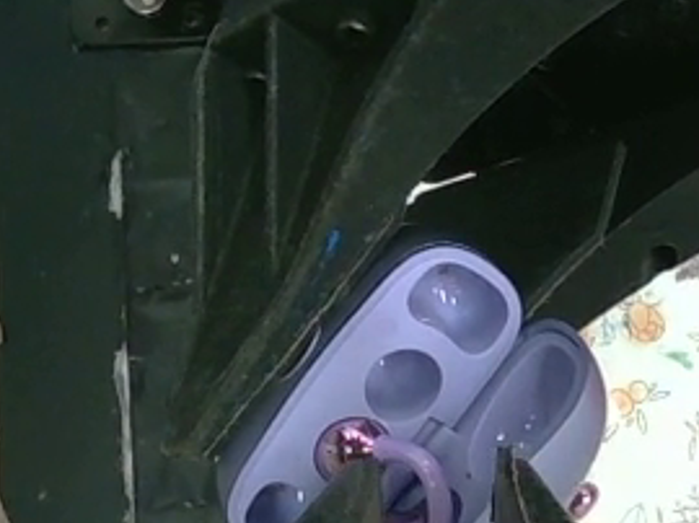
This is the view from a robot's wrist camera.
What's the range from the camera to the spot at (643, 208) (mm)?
~172 mm.
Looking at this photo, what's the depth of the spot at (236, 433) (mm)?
~174 mm.
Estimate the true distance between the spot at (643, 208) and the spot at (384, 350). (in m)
~0.051 m.
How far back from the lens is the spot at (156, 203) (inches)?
~18.5 in.
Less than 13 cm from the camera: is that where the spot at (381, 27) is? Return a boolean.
False
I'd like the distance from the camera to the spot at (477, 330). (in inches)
~6.7 in.
